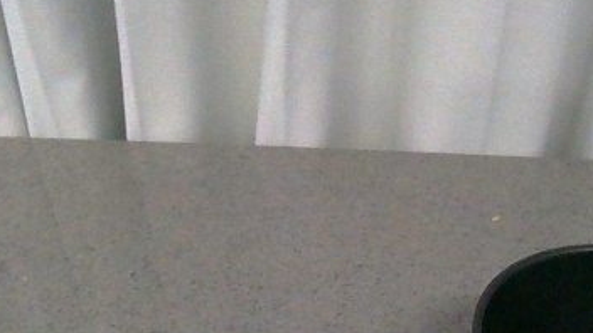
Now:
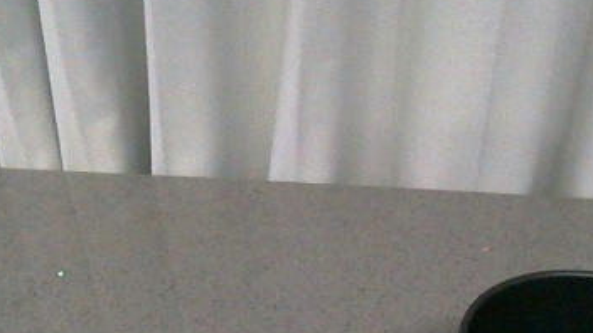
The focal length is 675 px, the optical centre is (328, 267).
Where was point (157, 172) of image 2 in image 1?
[132, 137]
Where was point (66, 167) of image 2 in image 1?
[32, 133]
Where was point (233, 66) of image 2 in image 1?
[212, 17]
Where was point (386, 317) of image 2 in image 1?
[386, 297]
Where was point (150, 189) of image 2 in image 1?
[124, 156]
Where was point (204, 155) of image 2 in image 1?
[183, 117]
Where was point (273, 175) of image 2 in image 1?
[260, 138]
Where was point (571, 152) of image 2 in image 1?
[588, 109]
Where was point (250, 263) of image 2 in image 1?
[233, 237]
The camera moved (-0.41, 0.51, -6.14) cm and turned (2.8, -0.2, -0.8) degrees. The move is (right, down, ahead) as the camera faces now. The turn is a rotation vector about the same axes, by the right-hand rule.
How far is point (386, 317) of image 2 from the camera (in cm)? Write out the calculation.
Match in image 1: (386, 297)
Lens distortion: small
Corrected for the turn = (386, 297) rotated by (-2.8, 0.2, 0.8) degrees = (388, 331)
Disparity in y = 331 - 317 = 14 px
Pixels from centre = 331 - 267 = 64 px
Depth = (focal length * move down - pixels from centre * move ahead) / disparity = (675 * 0.51 - 64 * (-6.14)) / 14 = (344.25 - (-392.96)) / 14 = 737.21 / 14 = 52.7 cm
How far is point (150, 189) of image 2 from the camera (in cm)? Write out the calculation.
Match in image 1: (124, 156)
Lens distortion: small
Corrected for the turn = (124, 156) rotated by (-2.8, 0.2, 0.8) degrees = (129, 187)
Disparity in x = 129 - 150 = -21 px
Pixels from centre = 129 - 328 = -199 px
Depth = (focal length * move right - pixels from centre * move ahead) / disparity = (675 * (-0.41) - (-199) * (-6.14)) / (-21) = (-276.75 - 1221.86) / (-21) = -1498.61 / (-21) = 71.4 cm
